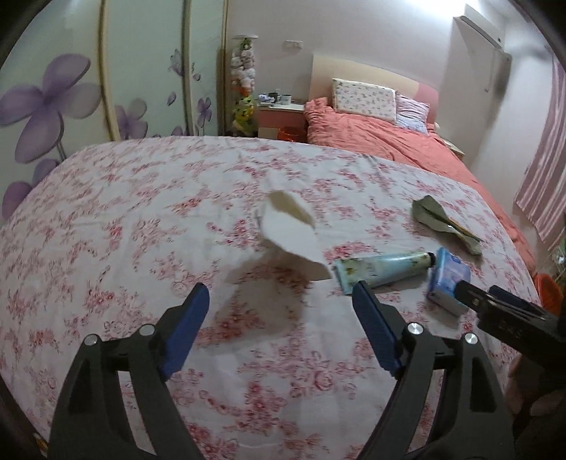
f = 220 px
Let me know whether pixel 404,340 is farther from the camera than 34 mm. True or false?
True

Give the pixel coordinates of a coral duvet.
389,138

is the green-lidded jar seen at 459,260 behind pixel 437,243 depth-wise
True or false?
I don't see a green-lidded jar.

